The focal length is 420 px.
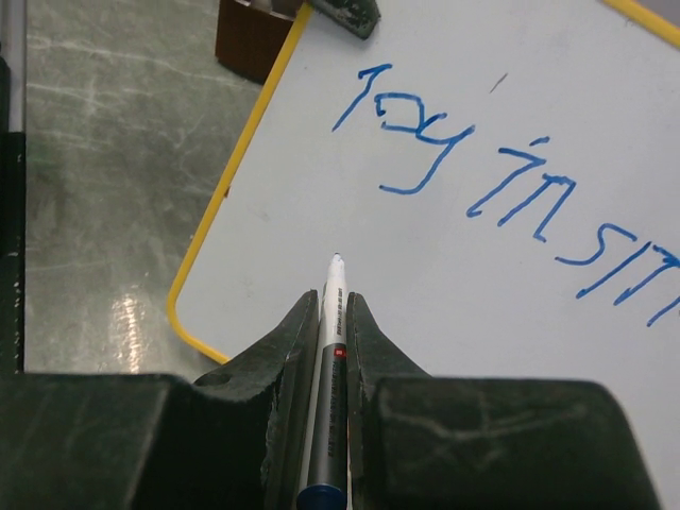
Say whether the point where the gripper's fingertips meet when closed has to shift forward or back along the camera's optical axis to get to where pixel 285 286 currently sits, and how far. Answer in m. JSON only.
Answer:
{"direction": "forward", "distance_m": 0.098}

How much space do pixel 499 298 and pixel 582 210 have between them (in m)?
0.063

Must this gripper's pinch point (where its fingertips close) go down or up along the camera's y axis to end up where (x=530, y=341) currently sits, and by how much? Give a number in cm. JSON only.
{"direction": "down", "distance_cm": 3.2}

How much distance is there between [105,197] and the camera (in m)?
0.339

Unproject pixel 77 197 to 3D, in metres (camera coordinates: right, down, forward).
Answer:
(-0.219, -0.046, 0.334)

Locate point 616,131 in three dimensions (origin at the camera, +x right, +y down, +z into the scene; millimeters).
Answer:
(135, -62, 210)

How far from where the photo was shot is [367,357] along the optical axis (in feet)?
0.301

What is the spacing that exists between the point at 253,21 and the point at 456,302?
1.024 ft

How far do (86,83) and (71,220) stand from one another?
147mm

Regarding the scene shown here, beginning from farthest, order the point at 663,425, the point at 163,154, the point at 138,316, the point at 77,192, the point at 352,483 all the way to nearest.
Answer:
the point at 163,154 > the point at 77,192 > the point at 138,316 > the point at 663,425 > the point at 352,483

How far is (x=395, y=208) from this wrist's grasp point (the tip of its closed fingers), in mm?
96

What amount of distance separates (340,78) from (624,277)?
0.186 metres

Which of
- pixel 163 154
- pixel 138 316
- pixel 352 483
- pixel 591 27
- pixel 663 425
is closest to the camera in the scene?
pixel 352 483

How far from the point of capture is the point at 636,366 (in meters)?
0.237

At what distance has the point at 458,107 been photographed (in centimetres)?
21.3

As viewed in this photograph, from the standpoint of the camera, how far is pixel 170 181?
1.169 feet

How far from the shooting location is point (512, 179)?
219mm

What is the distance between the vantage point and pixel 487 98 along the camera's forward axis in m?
0.211

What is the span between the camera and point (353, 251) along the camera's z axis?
9.34 inches

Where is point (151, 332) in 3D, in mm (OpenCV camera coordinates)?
(-142, 56, 300)

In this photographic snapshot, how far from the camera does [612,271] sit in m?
0.226

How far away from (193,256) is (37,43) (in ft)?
1.051

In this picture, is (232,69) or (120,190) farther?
(232,69)

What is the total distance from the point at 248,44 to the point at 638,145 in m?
0.336

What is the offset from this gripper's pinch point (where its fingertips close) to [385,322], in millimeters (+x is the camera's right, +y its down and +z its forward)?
(26, 22, 97)

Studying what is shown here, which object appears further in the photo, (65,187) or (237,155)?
(65,187)

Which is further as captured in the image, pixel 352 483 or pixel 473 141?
pixel 473 141
